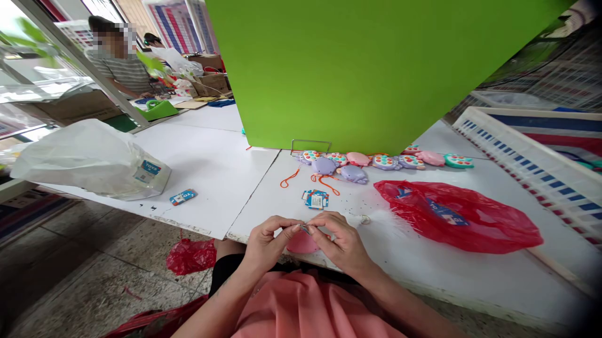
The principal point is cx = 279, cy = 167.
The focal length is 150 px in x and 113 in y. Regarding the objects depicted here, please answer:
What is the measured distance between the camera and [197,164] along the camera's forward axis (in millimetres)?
588

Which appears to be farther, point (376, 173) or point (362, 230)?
point (376, 173)

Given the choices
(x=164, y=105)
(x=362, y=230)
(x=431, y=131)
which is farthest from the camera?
(x=164, y=105)

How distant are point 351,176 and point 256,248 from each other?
0.381 m

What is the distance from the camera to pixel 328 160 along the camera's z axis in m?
0.506

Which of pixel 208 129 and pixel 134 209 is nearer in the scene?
pixel 134 209

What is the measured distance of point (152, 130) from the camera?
80.4 cm

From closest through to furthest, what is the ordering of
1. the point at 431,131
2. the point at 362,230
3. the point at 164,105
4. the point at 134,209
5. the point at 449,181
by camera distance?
1. the point at 362,230
2. the point at 134,209
3. the point at 449,181
4. the point at 431,131
5. the point at 164,105

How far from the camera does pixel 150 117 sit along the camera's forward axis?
87.0cm

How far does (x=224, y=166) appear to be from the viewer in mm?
577

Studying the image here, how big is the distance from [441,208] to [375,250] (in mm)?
259

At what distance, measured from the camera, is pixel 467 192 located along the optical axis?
34.0cm

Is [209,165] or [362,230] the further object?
[209,165]

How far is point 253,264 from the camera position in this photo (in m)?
0.215

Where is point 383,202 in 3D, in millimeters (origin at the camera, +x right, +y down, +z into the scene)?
(299, 134, 422)

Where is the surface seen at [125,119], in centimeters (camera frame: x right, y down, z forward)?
(-111.0, -46.2, 104.8)

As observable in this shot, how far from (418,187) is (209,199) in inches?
23.46

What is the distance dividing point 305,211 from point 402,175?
0.388 metres

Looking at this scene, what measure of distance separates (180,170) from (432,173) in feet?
2.998

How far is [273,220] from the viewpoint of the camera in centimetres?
25.2

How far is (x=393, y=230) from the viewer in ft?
1.185

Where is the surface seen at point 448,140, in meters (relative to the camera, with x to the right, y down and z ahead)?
(0.769, -0.168, 0.663)

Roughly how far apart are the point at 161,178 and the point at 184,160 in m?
0.144
